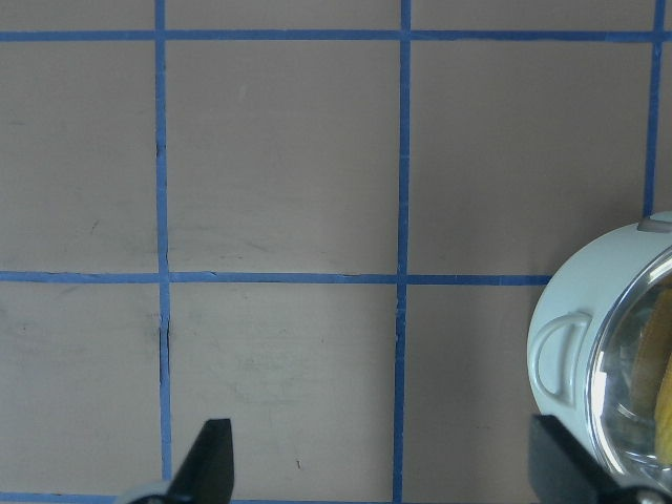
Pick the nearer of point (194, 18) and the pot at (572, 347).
the pot at (572, 347)

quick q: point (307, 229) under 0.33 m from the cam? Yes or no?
no

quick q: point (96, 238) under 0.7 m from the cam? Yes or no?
yes

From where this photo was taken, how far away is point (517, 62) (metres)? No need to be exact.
0.47 m

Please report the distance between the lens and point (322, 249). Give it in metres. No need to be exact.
0.48 m

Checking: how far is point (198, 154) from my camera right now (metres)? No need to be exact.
0.48 m

